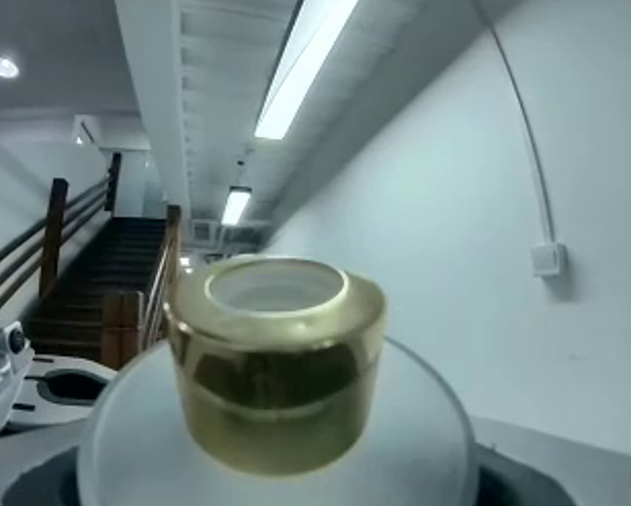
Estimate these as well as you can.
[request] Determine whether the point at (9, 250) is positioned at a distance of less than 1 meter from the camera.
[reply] no
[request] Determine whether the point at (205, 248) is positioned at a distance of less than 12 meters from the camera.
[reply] yes
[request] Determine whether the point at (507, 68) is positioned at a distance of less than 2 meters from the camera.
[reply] yes
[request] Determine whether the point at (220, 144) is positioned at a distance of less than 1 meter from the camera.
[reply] no
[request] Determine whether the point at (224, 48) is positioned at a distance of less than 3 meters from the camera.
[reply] yes
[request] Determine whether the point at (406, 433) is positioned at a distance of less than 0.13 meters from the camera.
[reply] yes
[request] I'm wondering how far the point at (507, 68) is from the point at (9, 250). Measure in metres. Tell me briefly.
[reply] Between the point at (9, 250) and the point at (507, 68), the distance is 3.51 meters.
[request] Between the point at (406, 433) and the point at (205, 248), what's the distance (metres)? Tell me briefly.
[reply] Measured in 3D, the distance from the point at (406, 433) to the point at (205, 248) is 5.33 meters.
